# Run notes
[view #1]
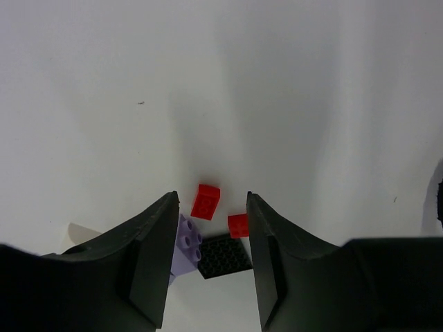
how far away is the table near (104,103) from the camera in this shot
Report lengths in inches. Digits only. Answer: 6.4
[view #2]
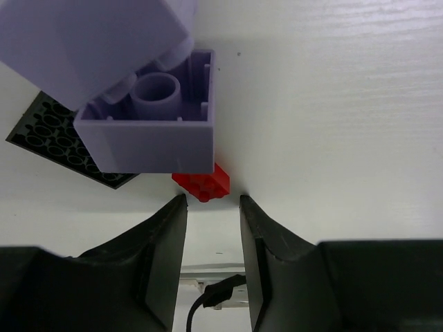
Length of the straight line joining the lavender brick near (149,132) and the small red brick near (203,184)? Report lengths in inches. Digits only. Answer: 2.2
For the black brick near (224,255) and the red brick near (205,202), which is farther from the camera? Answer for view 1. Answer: black brick
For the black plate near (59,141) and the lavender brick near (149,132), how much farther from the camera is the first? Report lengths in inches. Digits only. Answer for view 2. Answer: 1.7
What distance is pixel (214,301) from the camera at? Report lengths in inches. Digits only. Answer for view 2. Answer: 9.9
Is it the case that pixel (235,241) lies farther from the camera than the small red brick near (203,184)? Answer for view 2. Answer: Yes.
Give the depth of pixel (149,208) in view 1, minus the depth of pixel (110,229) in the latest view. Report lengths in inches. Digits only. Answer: -2.5
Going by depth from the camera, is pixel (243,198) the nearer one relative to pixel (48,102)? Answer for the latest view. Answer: No.
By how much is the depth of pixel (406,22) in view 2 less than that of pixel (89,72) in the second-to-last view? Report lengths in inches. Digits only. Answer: 3.2
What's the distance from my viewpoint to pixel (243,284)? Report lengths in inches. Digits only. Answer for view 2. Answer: 9.2
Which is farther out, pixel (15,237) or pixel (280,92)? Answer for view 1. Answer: pixel (15,237)
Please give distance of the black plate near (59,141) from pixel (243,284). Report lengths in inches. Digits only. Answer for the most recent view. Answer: 7.4
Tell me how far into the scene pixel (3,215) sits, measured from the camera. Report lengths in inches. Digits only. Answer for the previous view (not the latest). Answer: 8.5
